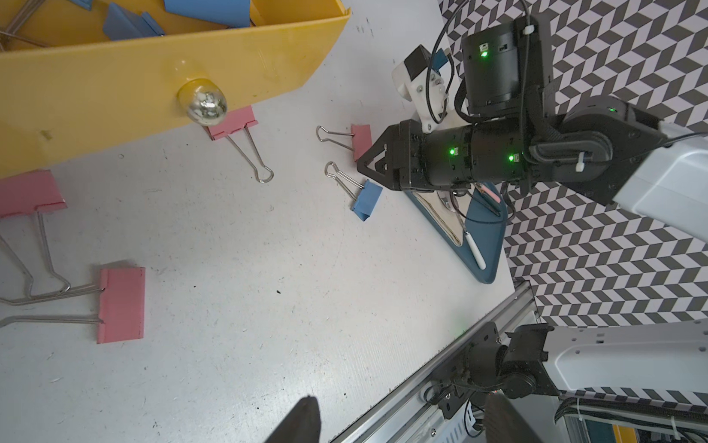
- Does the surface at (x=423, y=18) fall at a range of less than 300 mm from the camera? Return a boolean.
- false
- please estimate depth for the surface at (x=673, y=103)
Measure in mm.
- 434 mm
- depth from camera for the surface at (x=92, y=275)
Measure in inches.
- 10 in
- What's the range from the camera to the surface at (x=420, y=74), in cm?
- 32 cm
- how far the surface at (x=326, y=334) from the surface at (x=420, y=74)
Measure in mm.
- 300 mm
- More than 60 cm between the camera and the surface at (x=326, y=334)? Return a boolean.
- false
